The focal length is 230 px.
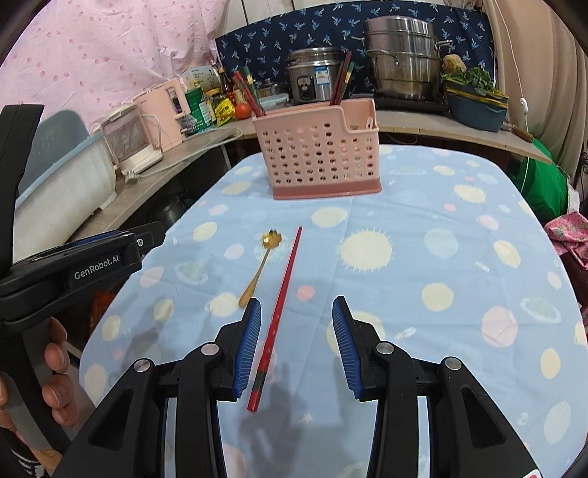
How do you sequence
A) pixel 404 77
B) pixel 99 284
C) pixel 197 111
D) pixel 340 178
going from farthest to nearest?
1. pixel 197 111
2. pixel 404 77
3. pixel 340 178
4. pixel 99 284

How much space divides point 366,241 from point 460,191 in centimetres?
21.9

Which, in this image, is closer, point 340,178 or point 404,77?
point 340,178

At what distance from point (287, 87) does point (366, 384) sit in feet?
4.075

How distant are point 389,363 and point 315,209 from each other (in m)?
0.304

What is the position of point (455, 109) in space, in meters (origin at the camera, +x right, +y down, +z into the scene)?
(0.529, -0.434, 0.548)

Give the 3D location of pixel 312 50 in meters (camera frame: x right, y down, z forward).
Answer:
(0.070, -0.734, 0.690)

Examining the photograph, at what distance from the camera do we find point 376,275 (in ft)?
0.791

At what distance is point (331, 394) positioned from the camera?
159mm

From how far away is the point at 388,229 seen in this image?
28.7 cm

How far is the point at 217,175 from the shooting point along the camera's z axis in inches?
31.65

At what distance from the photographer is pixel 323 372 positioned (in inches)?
6.93

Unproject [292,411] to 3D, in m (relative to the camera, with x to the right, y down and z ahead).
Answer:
(-0.002, 0.140, 0.153)

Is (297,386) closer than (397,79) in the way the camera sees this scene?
Yes

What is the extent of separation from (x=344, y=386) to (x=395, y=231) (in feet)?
0.652

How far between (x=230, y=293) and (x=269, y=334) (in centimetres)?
7.8

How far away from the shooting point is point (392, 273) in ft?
0.780

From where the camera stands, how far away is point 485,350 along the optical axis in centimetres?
14.1

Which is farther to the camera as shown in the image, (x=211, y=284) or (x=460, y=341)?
(x=211, y=284)

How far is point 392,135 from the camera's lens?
22.54 inches

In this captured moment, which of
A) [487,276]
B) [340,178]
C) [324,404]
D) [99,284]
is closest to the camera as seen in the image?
[99,284]

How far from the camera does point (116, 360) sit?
20.7cm

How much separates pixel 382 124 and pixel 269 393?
65.6 cm
